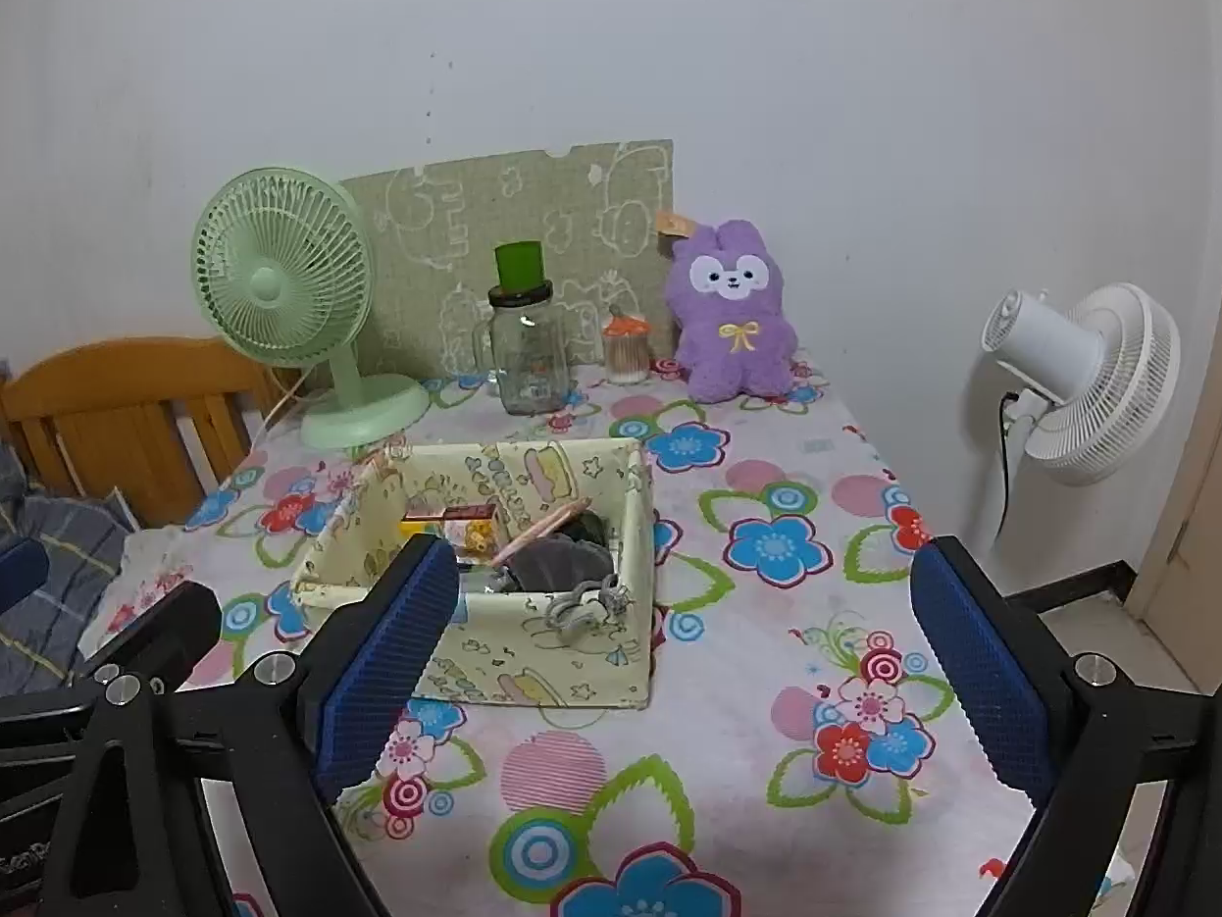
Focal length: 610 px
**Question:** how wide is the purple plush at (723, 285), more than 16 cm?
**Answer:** no

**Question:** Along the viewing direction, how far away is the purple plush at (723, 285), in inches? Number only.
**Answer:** 26.3

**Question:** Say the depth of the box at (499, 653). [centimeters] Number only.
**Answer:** 27.9

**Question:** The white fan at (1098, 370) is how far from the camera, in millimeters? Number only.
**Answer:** 638

